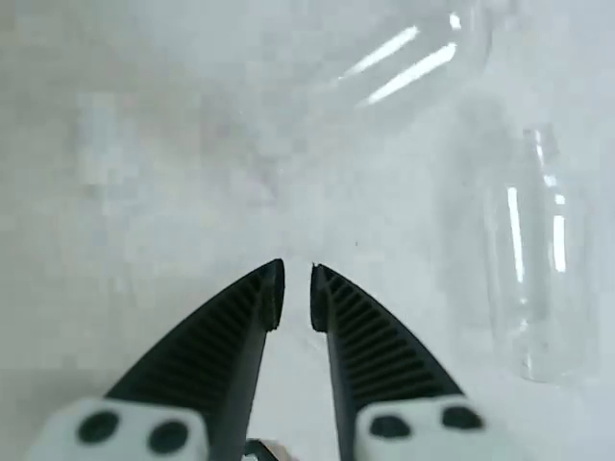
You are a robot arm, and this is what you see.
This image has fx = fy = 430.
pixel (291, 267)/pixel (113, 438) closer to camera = pixel (113, 438)
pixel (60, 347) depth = 23.3 cm
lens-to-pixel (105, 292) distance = 22.5 cm
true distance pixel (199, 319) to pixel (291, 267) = 10.4 cm
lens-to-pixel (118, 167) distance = 21.0 cm
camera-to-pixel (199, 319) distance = 10.8 cm
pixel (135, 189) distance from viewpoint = 21.1 cm
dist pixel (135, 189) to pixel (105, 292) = 5.8 cm
